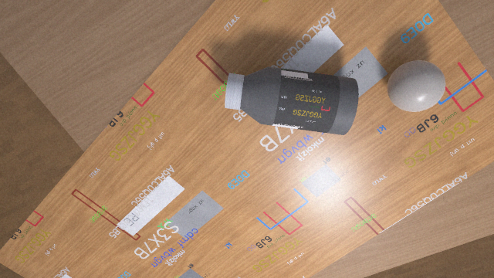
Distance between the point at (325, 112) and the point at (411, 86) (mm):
70 millimeters
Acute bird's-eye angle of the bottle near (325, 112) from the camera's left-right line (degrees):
7 degrees
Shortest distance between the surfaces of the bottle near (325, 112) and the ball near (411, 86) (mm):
31 millimeters
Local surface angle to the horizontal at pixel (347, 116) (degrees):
2 degrees
